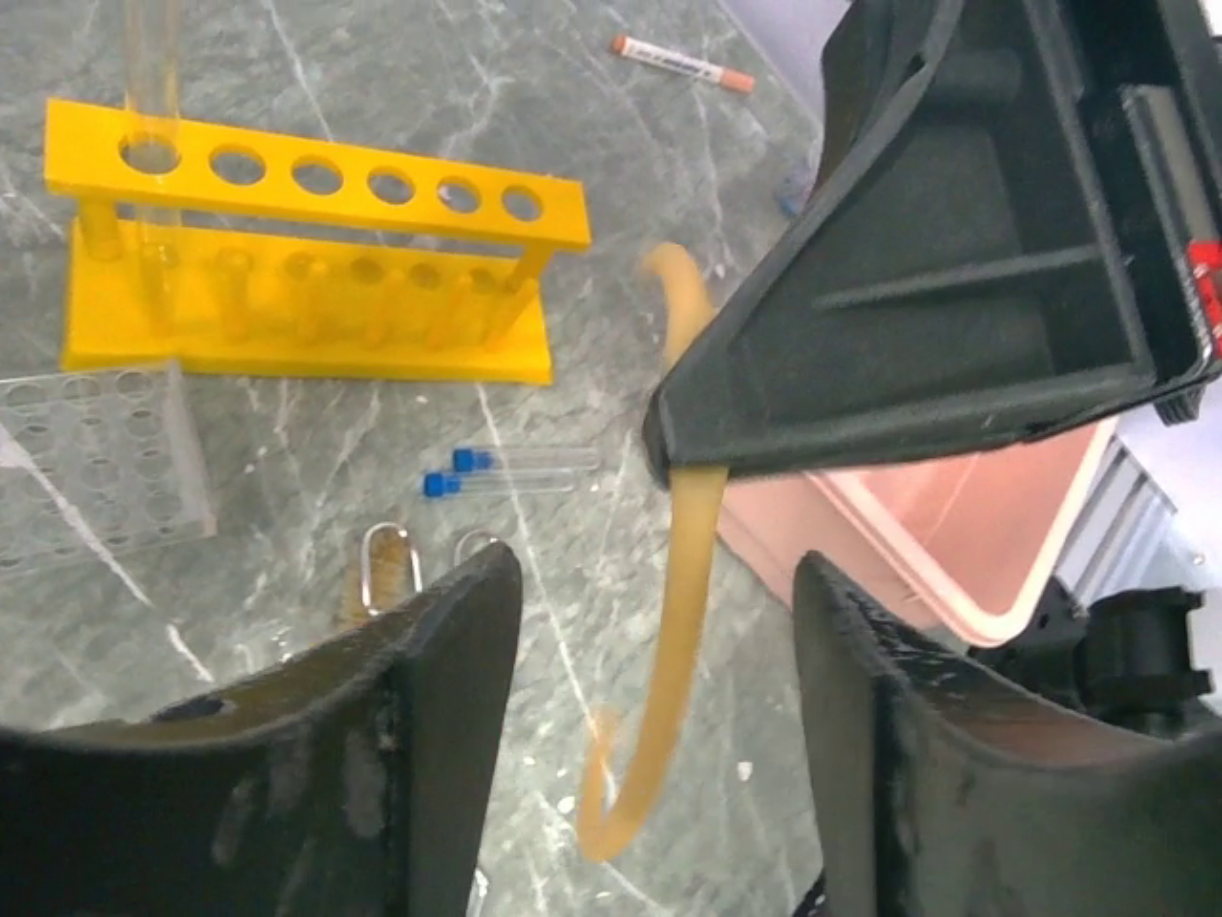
Jaw opening for the yellow rack in m? No need to be exact. Just the number.
0.11
How far does the yellow rack extend at its longest in m? No need to be exact. Just the number.
0.27
farther from camera: the yellow rack or the tan hose?
yellow rack
